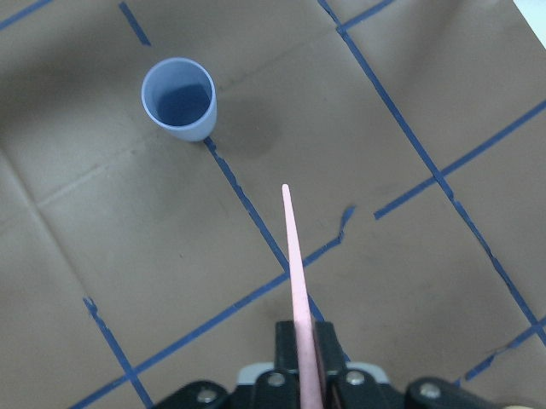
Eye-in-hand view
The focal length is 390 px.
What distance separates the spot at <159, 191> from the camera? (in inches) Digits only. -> 20.7
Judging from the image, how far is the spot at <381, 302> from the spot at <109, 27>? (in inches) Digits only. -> 20.7
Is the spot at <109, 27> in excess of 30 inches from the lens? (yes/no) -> no
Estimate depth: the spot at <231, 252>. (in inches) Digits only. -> 20.5
